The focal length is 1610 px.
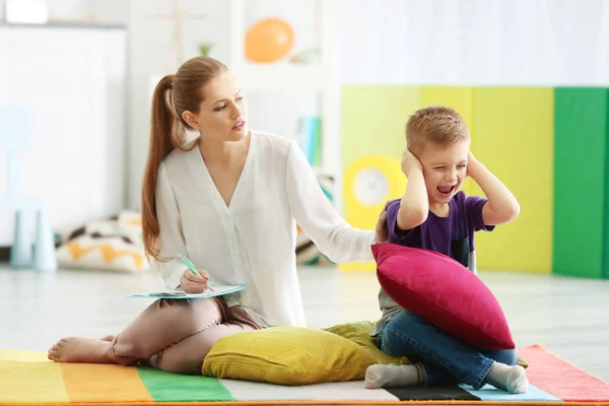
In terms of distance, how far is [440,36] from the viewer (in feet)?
25.5

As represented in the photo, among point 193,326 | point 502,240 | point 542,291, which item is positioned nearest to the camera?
point 193,326

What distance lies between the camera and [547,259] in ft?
24.3

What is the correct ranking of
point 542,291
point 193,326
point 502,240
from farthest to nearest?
1. point 502,240
2. point 542,291
3. point 193,326

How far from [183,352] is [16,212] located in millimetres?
4210

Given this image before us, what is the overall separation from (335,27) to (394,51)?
0.31 m

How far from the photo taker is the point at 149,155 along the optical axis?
3.99 m

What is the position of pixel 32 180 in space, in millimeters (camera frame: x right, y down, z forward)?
(-1360, -114, 8040)

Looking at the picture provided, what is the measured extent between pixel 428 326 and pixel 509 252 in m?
4.20

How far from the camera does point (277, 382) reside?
11.0 feet

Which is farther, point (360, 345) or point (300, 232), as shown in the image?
point (300, 232)

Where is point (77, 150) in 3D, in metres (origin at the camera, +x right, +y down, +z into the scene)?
(-1.14, -0.26, 8.09)

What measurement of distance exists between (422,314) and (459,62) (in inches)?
179

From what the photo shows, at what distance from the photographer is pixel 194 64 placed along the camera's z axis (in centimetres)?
378

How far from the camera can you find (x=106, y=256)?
24.3 ft

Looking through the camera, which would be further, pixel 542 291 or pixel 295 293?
pixel 542 291

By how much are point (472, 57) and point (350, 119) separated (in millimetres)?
679

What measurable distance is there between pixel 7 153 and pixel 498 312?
4666 mm

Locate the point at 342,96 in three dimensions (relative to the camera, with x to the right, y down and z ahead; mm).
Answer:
(188, -523, 7911)

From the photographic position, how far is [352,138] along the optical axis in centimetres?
793

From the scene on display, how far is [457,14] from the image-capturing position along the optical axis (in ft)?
25.1

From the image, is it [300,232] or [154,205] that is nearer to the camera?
[154,205]

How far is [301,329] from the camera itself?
11.9ft
